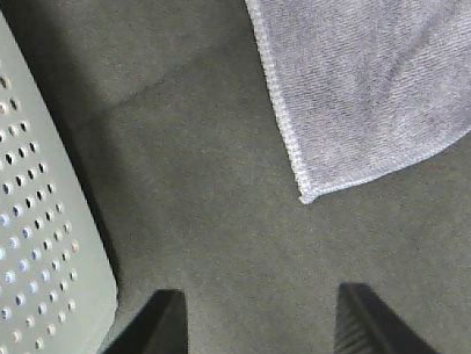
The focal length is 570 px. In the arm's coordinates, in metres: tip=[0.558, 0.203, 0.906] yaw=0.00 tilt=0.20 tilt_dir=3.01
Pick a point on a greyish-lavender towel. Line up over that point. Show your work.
Greyish-lavender towel: at (398, 31)
Spot straight below the gripper: (318, 129)
Error right in the image ≈ 0.033 m
Error up in the image ≈ 0.048 m
Image right, in the arm's axes = (cos(yaw), sin(yaw)) = (cos(0.00), sin(0.00)) = (1.000, 0.000)
Image up, in the arm's axes = (-sin(yaw), cos(yaw)) = (0.000, 1.000)
Move = error right * image right + error up * image up = 0.033 * (1.000, 0.000) + 0.048 * (0.000, 1.000) = (0.033, 0.048) m
Goal = tip + move = (0.558, 0.203) + (0.033, 0.048) = (0.591, 0.251) m
Length of the move = sqrt(0.033^2 + 0.048^2) = 0.058 m
Lined up to begin with (within 0.02 m)? 0.058 >= 0.02, so no
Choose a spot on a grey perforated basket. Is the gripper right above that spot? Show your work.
Grey perforated basket: at (0, 284)
Spot straight below the gripper: (318, 129)
Error right in the image ≈ -0.114 m
Error up in the image ≈ -0.047 m
Image right, in the arm's axes = (cos(yaw), sin(yaw)) = (cos(0.00), sin(0.00)) = (1.000, 0.000)
Image up, in the arm's axes = (-sin(yaw), cos(yaw)) = (0.000, 1.000)
Move = error right * image right + error up * image up = -0.114 * (1.000, 0.000) + (-0.047) * (0.000, 1.000) = (-0.114, -0.047) m
Goal = tip + move = (0.558, 0.203) + (-0.114, -0.047) = (0.444, 0.156) m
Length of the move = sqrt((-0.114)^2 + (-0.047)^2) = 0.123 m
Lined up (within 0.02 m)? 0.123 >= 0.02, so no
